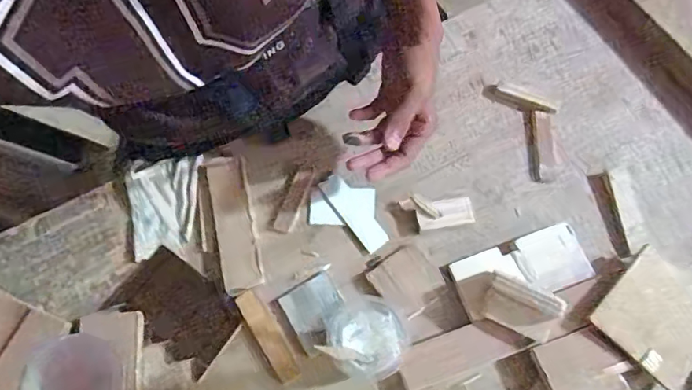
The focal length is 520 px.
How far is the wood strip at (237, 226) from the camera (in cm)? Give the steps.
Edge pixels: (222, 157), (244, 291)
True span ≈ 15.3 cm
Span in the image = sqrt((244 - 222)^2 + (291 - 157)^2) = 136 px
Distance from the camera = focal length * true span / span in the image = 520 * 15.3 / 136 = 58.5 cm
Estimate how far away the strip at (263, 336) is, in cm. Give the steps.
Edge pixels: (244, 291), (295, 379)
True span ≈ 10.5 cm
Span in the image = sqrt((295 - 244)^2 + (379 - 291)^2) = 102 px
Distance from the camera = focal length * true span / span in the image = 520 * 10.5 / 102 = 53.5 cm
